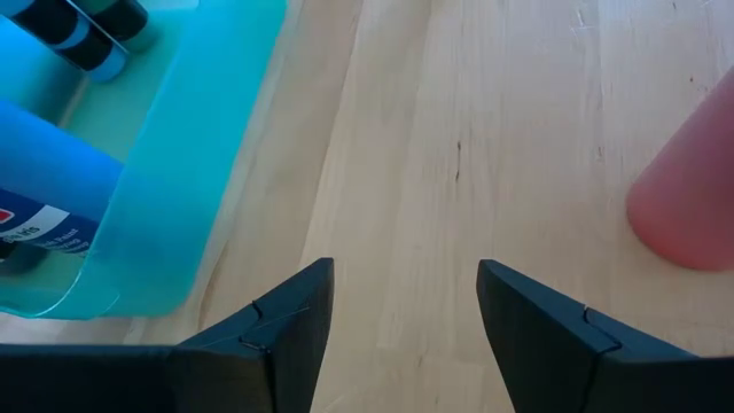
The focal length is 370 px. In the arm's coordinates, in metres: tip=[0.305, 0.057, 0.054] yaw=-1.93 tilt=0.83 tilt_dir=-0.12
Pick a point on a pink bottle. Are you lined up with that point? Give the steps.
Pink bottle: pixel (681, 193)
Spot straight below the gripper: (429, 312)
Offset right in the image ≈ 0.091 m
Offset up in the image ≈ 0.028 m
Image right, in the arm's axes = (cos(yaw), sin(yaw)) = (cos(-1.93), sin(-1.93)) = (-0.352, -0.936)
Image up, in the arm's axes = (-sin(yaw), cos(yaw)) = (0.936, -0.352)
Move = offset right × image right + offset up × image up = 0.091 × (-0.352, -0.936) + 0.028 × (0.936, -0.352) = (-0.006, -0.095) m
Target = tip + move = (0.305, 0.057) + (-0.006, -0.095) = (0.299, -0.038) m
Distance to move = √((-0.006)² + (-0.095)²) = 0.095 m
Lined up (within 0.02 m)? 0.095 ≥ 0.02, so no
